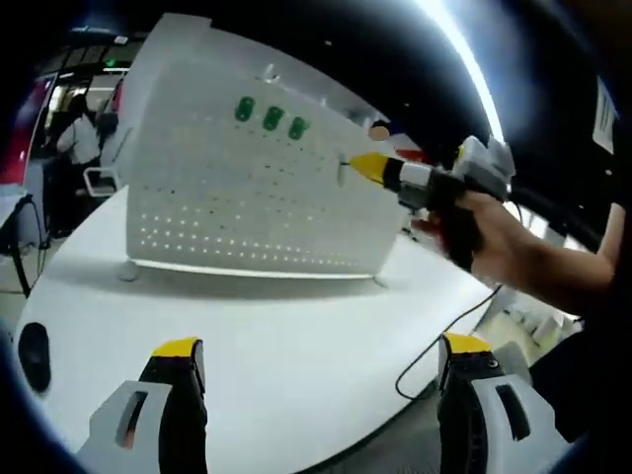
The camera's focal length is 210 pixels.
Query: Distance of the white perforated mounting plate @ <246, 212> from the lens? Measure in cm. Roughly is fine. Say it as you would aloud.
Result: Thirty-seven centimetres.
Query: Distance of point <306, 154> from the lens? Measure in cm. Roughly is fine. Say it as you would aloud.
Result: Thirty-eight centimetres.
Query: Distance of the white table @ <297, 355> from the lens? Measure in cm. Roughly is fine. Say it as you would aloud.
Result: Twenty-nine centimetres.
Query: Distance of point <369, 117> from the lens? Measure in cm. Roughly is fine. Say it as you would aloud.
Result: Two hundred seventy-six centimetres.
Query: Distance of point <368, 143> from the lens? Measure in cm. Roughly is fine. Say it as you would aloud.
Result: Forty-four centimetres.
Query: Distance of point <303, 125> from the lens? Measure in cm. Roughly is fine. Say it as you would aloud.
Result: Thirty-five centimetres.
